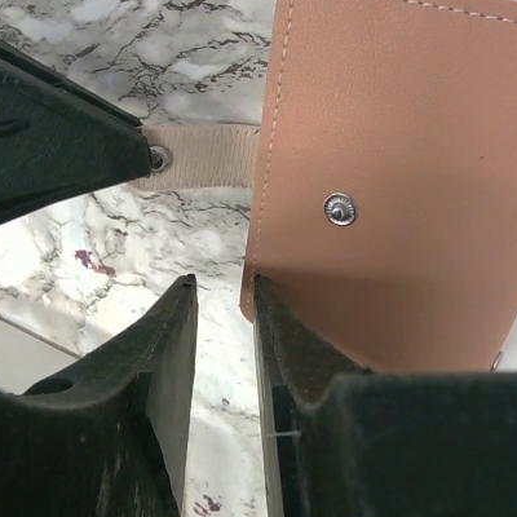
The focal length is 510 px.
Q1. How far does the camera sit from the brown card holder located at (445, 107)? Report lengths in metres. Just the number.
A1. 0.109

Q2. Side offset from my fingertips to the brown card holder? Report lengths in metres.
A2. right 0.049

